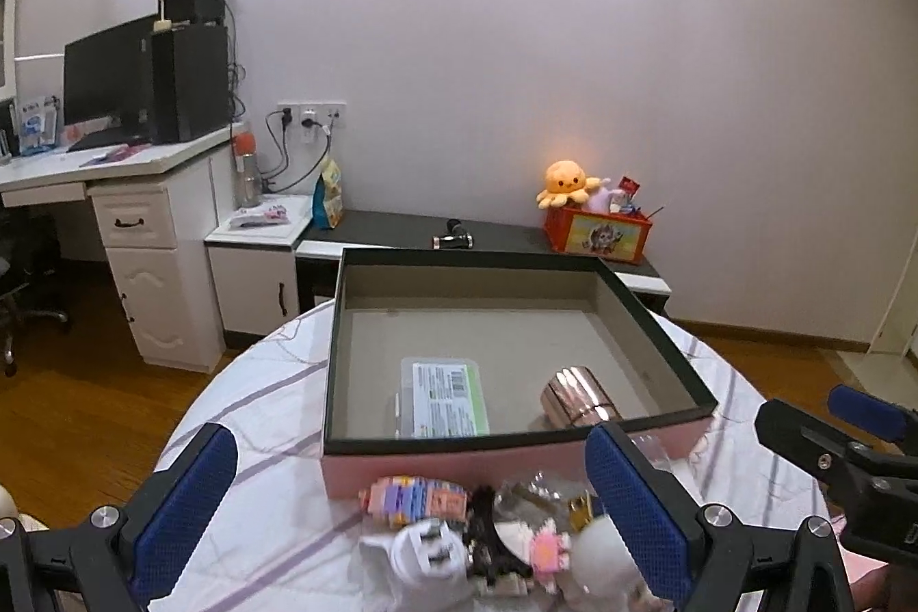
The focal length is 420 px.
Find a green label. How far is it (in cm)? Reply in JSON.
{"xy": [443, 397], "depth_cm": 28.0}
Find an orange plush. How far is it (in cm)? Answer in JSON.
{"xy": [568, 184], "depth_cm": 121.6}
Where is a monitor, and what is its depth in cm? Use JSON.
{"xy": [110, 88], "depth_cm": 111.7}
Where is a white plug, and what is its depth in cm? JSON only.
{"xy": [425, 553], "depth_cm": 17.1}
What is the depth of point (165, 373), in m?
1.282
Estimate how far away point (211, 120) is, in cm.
117.5
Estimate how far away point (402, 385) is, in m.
0.287
